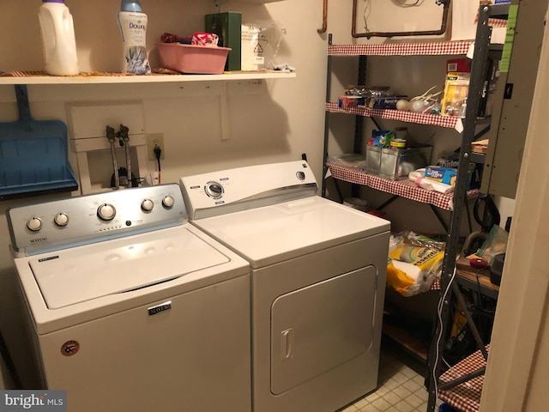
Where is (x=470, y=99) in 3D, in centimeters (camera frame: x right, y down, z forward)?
(70, -38, 160)

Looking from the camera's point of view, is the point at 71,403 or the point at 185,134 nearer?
the point at 71,403

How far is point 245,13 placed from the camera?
2.19m

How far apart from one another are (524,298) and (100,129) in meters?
1.78

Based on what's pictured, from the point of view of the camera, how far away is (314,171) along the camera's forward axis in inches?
107

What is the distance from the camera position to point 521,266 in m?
0.57

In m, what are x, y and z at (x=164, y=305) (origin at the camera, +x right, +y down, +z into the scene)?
(-0.35, 0.31, 1.40)

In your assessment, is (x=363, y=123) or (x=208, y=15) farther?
(x=363, y=123)

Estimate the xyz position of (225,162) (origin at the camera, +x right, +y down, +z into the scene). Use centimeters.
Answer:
(-26, -23, 232)

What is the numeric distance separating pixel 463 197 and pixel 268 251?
789 millimetres

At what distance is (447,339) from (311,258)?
0.94 metres

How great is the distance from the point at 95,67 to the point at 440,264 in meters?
1.76

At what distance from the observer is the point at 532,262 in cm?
56

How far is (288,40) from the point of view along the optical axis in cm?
238

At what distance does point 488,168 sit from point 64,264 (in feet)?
4.64

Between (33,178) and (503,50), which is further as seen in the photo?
(33,178)

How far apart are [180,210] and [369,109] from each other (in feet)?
3.50

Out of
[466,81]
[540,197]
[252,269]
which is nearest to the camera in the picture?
[540,197]

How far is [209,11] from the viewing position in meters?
2.09

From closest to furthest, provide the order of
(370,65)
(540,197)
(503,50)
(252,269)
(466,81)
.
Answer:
(540,197), (503,50), (252,269), (466,81), (370,65)

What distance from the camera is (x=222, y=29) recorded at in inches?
77.5

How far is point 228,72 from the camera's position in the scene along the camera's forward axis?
198 cm

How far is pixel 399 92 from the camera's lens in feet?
8.19
